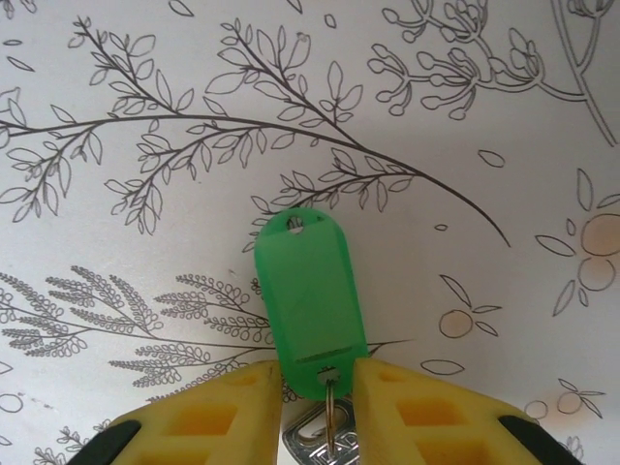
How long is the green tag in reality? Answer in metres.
0.043

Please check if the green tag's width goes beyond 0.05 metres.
nope

